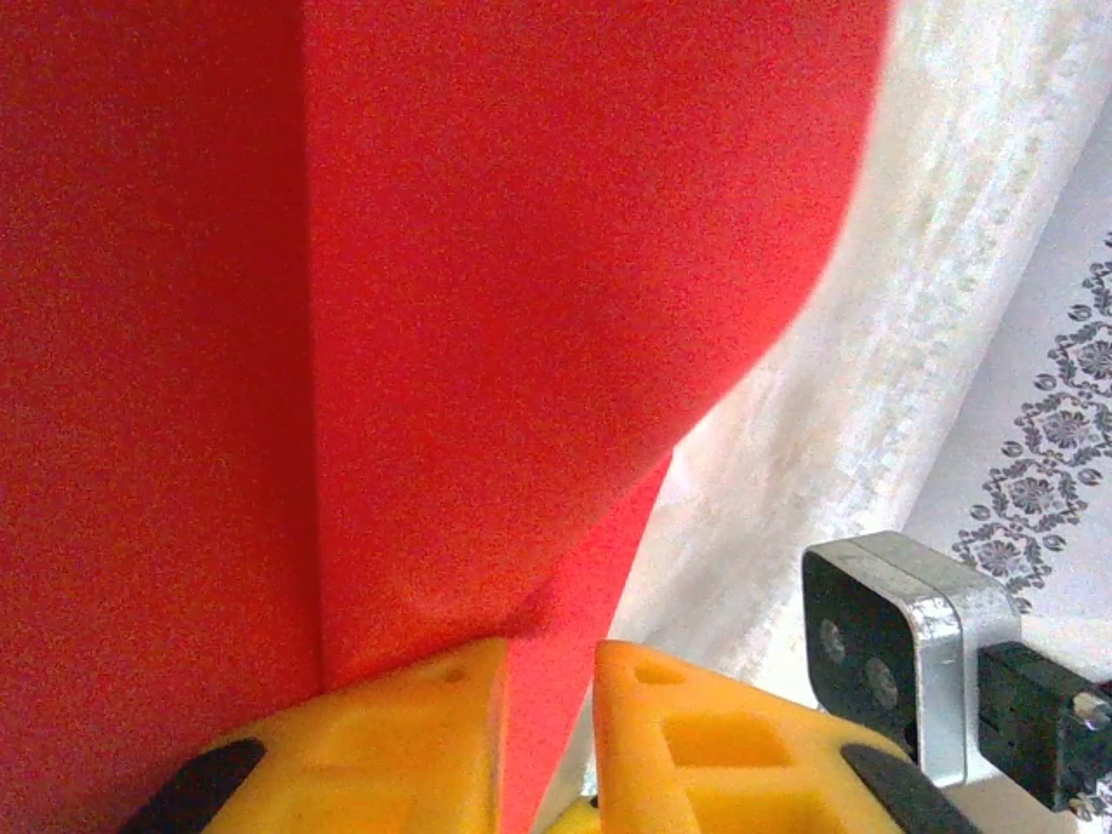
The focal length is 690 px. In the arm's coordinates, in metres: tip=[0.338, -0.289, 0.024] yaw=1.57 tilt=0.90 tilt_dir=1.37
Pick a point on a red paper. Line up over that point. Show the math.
Red paper: at (523, 261)
Going straight down, the gripper lands at: (508, 642)
Offset right in the picture ≈ 0.006 m
Offset up in the picture ≈ 0.055 m
Picture right, in the arm's axes = (cos(yaw), sin(yaw)) = (cos(1.57), sin(1.57)) = (0.001, 1.000)
Picture up, in the arm's axes = (-sin(yaw), cos(yaw)) = (-1.000, 0.001)
Move = offset right · picture right + offset up · picture up = 0.006 · (0.001, 1.000) + 0.055 · (-1.000, 0.001) = (-0.055, 0.006) m
Goal = tip + move = (0.338, -0.289) + (-0.055, 0.006) = (0.283, -0.283) m
Length of the move = √((-0.055)² + 0.006²) = 0.055 m
Lined up before the move (within 0.02 m)? 0.055 ≥ 0.02, so no
